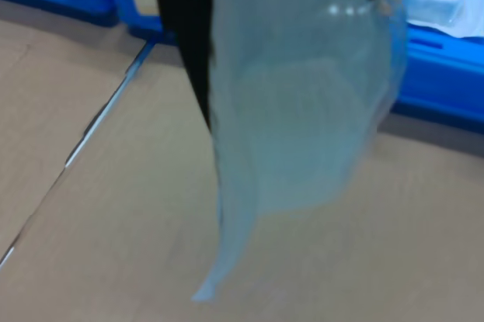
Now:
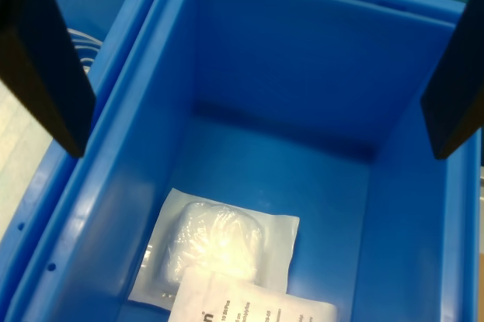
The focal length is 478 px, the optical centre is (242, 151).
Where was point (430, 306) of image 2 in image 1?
out of view
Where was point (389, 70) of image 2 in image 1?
out of view
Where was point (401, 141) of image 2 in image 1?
out of view
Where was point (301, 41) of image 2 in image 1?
out of view
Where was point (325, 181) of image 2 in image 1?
out of view
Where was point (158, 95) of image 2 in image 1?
out of view
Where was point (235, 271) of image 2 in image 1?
out of view
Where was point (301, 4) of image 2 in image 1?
out of view
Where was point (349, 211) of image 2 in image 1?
out of view
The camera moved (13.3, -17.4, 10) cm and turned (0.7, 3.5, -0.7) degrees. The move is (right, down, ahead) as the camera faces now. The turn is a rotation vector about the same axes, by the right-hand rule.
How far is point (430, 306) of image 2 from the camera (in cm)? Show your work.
Match in image 1: out of view, so can't triangulate
Depth ~ 18.2 cm
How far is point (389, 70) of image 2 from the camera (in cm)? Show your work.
Match in image 1: out of view, so can't triangulate
Depth ~ 26.4 cm
